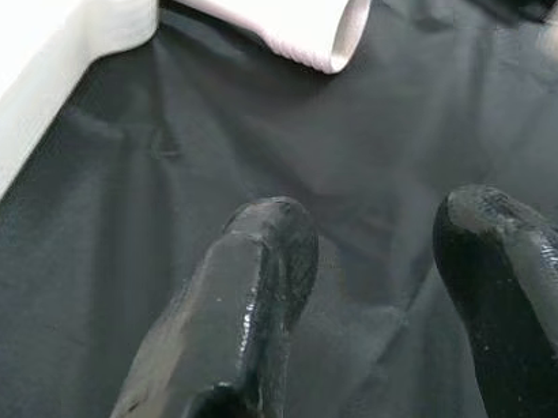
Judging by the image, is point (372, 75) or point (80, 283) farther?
point (372, 75)

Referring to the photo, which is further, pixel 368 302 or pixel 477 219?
pixel 368 302

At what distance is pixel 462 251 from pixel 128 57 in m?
0.211

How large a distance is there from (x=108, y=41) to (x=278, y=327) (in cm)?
21.1

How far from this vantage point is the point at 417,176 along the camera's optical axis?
231mm

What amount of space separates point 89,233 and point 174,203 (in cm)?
3.0

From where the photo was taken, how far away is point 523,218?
76 mm

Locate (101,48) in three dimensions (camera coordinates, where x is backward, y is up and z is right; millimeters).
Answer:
(-248, 71, -77)

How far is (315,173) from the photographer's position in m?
0.223

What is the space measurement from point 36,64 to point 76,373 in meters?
0.110

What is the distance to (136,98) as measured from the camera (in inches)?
9.29

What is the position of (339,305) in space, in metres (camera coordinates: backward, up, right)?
(-0.185, -0.032, 0.021)

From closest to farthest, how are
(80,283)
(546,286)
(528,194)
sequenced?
1. (546,286)
2. (80,283)
3. (528,194)

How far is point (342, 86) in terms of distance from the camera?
26.5 cm

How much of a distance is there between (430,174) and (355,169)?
0.034 meters

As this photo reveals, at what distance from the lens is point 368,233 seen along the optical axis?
0.676 feet

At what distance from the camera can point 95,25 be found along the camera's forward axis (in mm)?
239

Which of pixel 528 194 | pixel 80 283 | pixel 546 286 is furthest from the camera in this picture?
pixel 528 194

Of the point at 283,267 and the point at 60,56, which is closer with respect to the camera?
the point at 283,267

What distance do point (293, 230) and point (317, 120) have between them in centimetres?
16.3

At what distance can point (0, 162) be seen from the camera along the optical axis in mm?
191

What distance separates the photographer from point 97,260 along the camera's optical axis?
0.182 meters

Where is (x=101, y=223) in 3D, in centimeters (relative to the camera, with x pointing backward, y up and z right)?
(-19.1, -0.5, -5.8)
